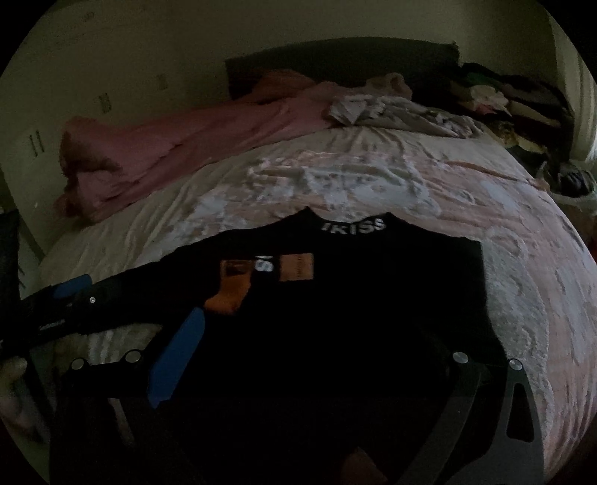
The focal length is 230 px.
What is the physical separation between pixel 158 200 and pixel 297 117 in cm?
63.8

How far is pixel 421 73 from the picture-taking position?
1.230m

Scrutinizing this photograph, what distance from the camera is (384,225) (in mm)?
322

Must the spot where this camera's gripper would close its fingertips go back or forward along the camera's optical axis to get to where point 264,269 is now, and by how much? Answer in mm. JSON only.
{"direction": "forward", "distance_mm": 160}

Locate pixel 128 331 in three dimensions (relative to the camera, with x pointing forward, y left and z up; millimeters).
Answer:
(250, 247, -127)

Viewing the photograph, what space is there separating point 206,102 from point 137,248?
2.469 meters

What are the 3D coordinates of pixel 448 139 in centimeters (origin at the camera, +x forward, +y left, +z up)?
(67.6, -58.6, 40.6)

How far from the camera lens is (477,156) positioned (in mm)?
546

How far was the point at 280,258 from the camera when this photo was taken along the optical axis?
303 mm

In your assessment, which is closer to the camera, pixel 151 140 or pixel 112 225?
pixel 112 225

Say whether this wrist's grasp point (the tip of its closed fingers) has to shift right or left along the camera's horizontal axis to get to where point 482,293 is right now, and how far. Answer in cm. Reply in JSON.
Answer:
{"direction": "right", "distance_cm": 22.1}

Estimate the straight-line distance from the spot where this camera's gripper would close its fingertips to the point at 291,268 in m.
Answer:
0.160

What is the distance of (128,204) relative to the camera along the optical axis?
0.678m

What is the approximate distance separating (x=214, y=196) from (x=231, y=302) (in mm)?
351

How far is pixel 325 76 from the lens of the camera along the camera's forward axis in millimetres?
1479

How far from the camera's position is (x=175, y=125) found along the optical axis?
75.1cm

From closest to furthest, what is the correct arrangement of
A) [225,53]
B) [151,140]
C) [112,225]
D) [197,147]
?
[112,225]
[151,140]
[197,147]
[225,53]

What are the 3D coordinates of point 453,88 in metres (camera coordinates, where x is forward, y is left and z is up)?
(1.174, -1.248, 1.247)

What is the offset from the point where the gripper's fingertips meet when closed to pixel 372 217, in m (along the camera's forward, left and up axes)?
(0.195, -0.110, 0.077)

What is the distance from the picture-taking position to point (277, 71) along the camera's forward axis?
4.845 ft

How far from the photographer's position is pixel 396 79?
4.020ft

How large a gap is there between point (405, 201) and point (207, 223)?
0.376 metres

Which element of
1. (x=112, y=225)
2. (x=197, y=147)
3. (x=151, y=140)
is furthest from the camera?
(x=197, y=147)

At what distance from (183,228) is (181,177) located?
17.29 inches

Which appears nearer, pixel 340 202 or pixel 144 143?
pixel 340 202

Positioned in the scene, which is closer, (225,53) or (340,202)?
(340,202)

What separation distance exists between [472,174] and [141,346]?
2.533ft
